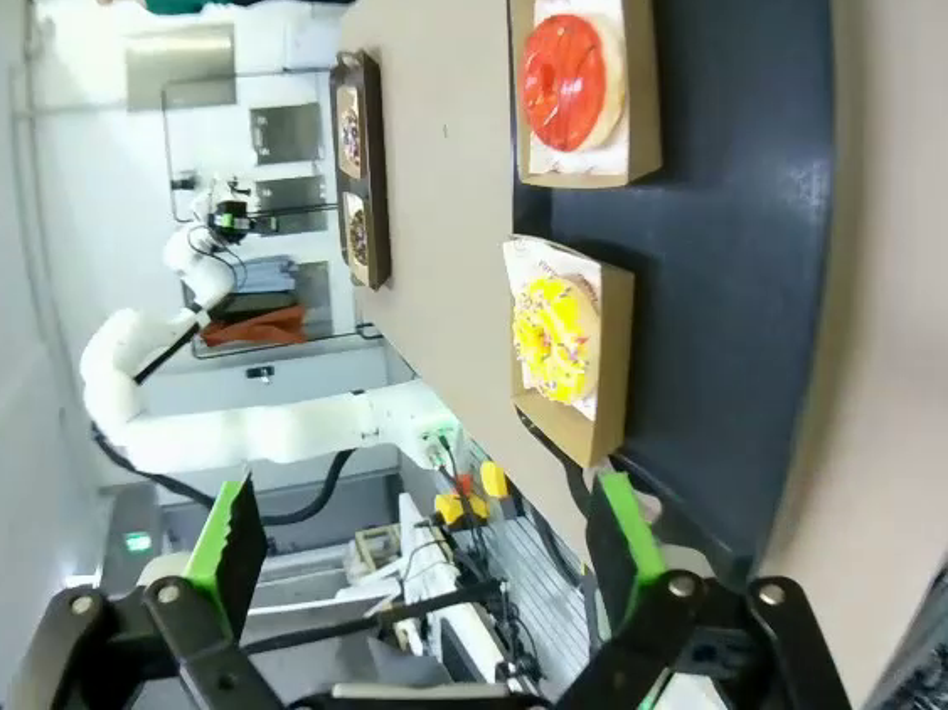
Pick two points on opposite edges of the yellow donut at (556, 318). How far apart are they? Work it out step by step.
True span ≈ 8.9 cm
Edge pixels: (557, 278), (557, 401)
Span in pixels = 401 − 278 = 123 px
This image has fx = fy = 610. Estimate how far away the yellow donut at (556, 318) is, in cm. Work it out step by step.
Depth = focal length × true span / span in pixels = 610 × 8.9 / 123 = 44.1 cm
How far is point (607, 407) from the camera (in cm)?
38.2
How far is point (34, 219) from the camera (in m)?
3.679
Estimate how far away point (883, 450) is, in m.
0.211
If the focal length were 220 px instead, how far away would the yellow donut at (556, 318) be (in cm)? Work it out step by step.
Depth = focal length × true span / span in pixels = 220 × 8.9 / 123 = 15.9 cm
